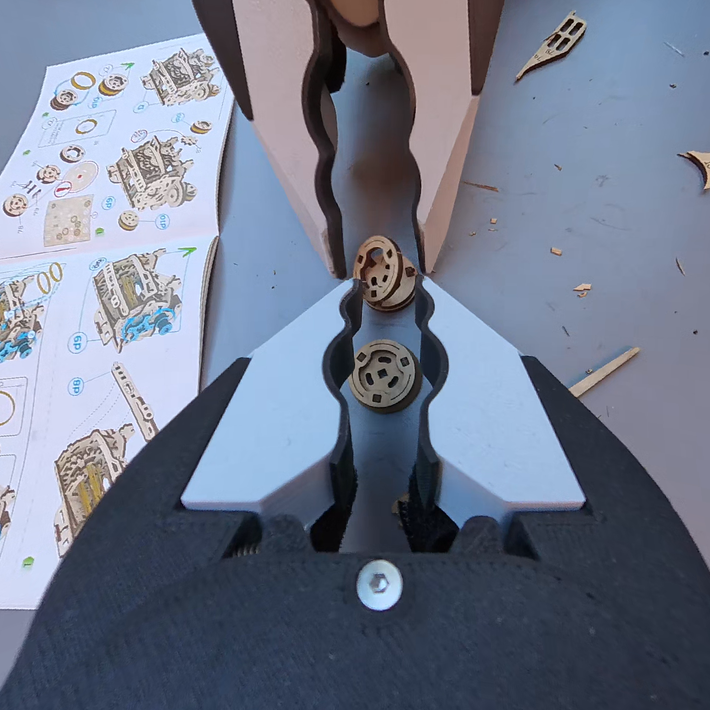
measured distance the surface at <368, 530> to the surface at <505, 402>	0.085 m.
measured distance the surface at <648, 309> to the surface at <57, 327>	0.256 m.
measured distance the surface at <428, 454> to the surface at <593, 431>	0.033 m.
